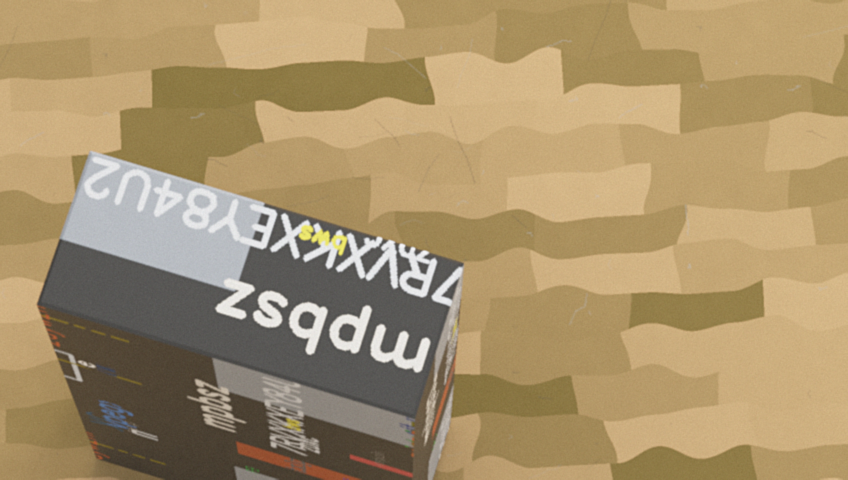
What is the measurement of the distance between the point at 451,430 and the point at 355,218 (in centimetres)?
6.5

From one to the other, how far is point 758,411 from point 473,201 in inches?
3.82

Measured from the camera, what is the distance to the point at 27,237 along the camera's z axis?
95.8 centimetres

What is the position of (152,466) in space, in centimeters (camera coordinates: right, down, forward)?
(-7.2, 6.0, 92.6)

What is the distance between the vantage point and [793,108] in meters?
0.970

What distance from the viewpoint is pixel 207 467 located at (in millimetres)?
903

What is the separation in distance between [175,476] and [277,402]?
5.38 inches

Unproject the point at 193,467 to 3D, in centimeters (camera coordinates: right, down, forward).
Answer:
(-6.0, 5.9, 90.9)

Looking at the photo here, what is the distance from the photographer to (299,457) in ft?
2.799

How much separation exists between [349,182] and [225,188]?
0.034 meters

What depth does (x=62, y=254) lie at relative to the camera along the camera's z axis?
0.780 metres

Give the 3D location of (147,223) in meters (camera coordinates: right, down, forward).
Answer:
(-0.062, -0.004, 0.782)

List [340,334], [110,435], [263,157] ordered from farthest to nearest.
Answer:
[263,157] → [110,435] → [340,334]

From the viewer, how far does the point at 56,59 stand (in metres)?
0.971

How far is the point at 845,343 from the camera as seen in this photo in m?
0.952

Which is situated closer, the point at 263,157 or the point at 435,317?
the point at 435,317

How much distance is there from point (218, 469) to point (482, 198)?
0.116m

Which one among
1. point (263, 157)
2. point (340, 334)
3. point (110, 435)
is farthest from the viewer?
point (263, 157)

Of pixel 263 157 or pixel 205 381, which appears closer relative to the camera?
pixel 205 381

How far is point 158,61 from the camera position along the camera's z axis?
97.1cm

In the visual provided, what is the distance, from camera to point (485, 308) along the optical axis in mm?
954

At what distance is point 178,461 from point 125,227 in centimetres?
13.9
